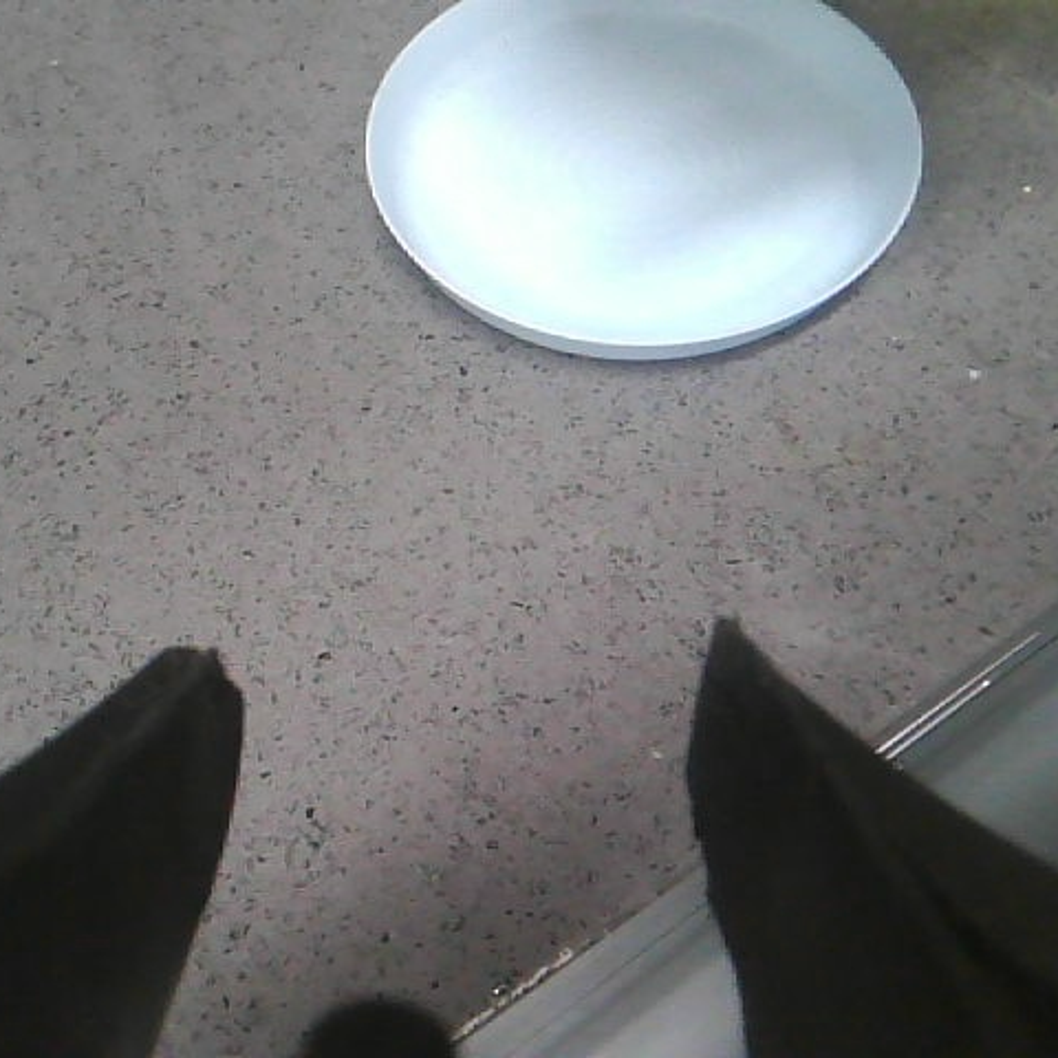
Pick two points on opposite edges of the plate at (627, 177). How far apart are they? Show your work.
Real size ≈ 17.8 cm
Edge pixels: (369, 179), (918, 179)
Size in pixels = 918 − 369 = 549 px
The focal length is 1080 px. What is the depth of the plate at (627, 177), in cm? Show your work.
Depth = focal length × real size ÷ size in pixels = 1080 × 17.8 ÷ 549 = 35.0 cm
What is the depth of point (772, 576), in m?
0.300
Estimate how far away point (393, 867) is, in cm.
26.7
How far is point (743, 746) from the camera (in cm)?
10.6
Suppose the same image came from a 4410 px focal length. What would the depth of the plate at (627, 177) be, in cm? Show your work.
Depth = focal length × real size ÷ size in pixels = 4410 × 17.8 ÷ 549 = 143.0 cm
